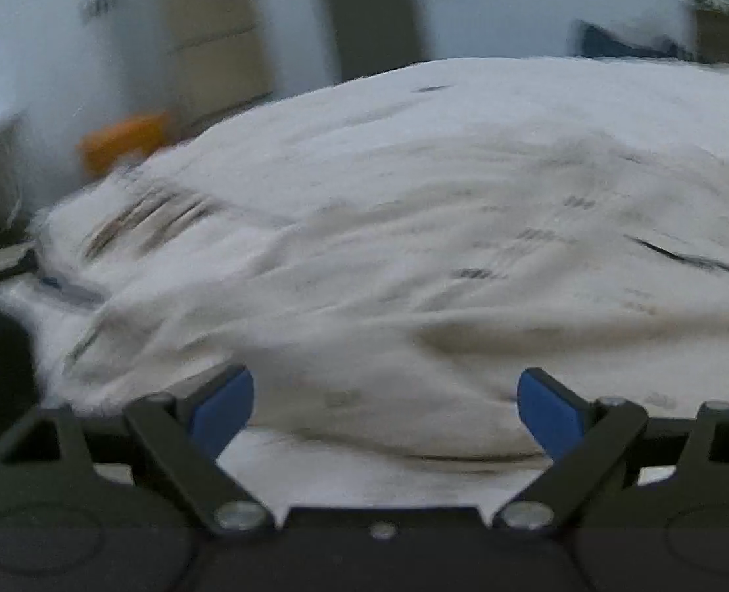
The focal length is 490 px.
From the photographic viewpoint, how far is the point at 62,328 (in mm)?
405

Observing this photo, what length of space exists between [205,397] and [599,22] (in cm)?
252.0

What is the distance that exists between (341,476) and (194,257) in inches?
12.84

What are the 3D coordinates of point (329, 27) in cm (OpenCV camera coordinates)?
(-19.0, -134.3, 219.9)

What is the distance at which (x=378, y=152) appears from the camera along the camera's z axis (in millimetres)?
644

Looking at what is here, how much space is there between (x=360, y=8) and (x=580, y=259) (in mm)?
2454

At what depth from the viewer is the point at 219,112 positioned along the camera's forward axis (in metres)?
1.48

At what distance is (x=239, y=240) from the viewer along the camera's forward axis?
492 millimetres

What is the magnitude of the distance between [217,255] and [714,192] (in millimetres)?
502

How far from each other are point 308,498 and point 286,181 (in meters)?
0.48

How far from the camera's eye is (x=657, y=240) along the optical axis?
0.34 meters

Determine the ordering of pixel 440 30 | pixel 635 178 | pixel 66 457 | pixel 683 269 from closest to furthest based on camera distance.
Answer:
pixel 66 457
pixel 683 269
pixel 635 178
pixel 440 30

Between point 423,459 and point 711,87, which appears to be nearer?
point 423,459

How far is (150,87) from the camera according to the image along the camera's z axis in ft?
4.79

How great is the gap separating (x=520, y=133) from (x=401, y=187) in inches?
8.73

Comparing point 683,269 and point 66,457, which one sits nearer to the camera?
point 66,457

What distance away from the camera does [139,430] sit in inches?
3.08

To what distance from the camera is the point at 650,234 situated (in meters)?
0.35

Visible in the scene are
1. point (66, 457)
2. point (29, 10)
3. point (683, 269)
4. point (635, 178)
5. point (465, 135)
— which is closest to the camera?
point (66, 457)

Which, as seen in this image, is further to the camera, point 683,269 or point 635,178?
point 635,178

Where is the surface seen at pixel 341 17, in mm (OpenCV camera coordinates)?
(-131, -1422, 2229)

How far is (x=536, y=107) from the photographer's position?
753 millimetres

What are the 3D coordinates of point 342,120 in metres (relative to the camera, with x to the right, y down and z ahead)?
(-0.043, -0.324, 0.869)
